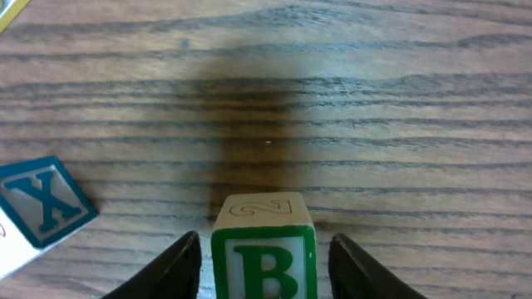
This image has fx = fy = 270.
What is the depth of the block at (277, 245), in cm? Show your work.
Actual size ~ 2.9 cm
Endpoints: (211, 245), (315, 245)
Size in the image = 315 - 211 = 104 px
Distance = focal length * actual size / size in the image = 270 * 2.9 / 104 = 7.5 cm
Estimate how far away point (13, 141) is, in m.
0.104
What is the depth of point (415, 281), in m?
0.109
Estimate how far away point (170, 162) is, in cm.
10.4
